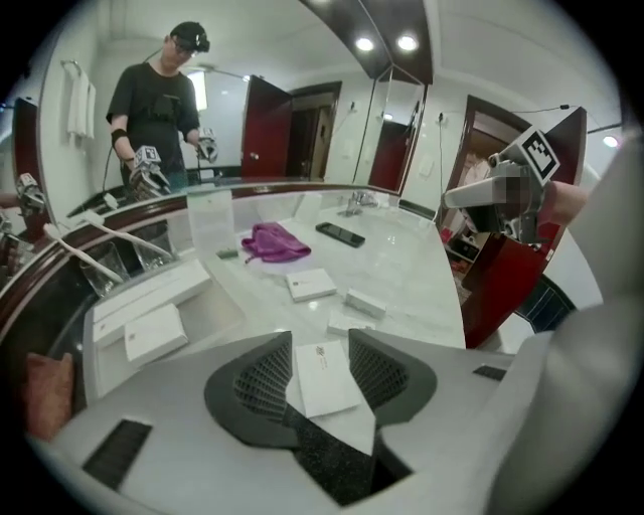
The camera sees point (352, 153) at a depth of 1.33 m.
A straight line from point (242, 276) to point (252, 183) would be 0.27 m long.
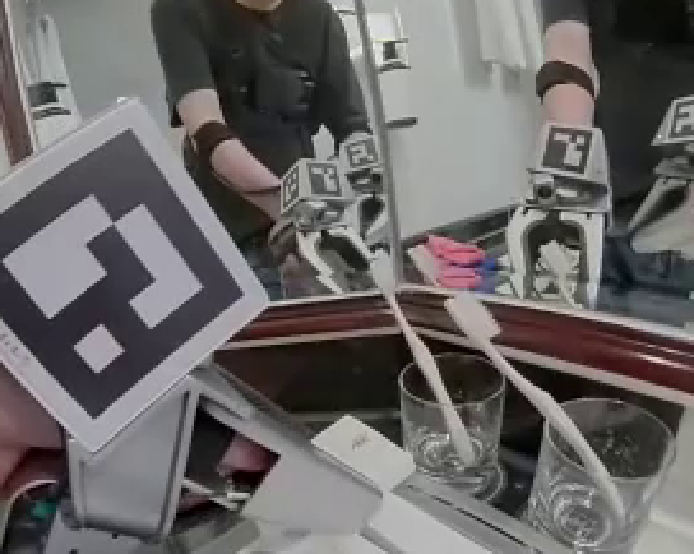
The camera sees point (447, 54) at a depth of 0.94 m.
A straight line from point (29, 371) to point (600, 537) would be 0.31 m long.
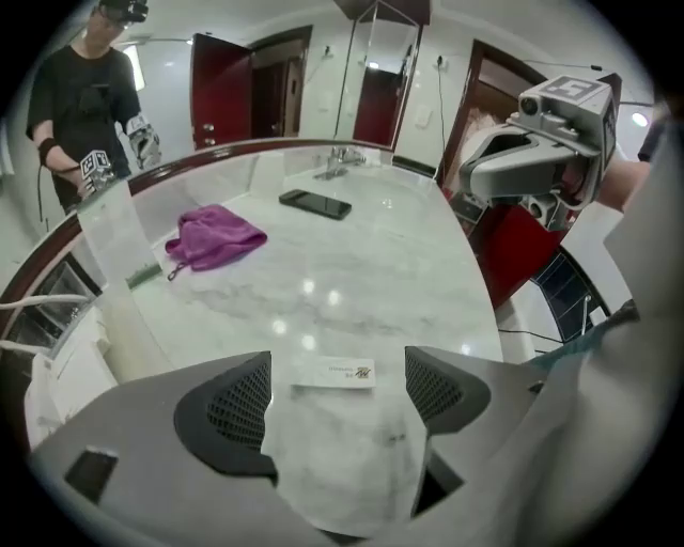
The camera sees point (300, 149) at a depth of 0.49 m.
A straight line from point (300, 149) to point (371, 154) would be 0.62 m long.
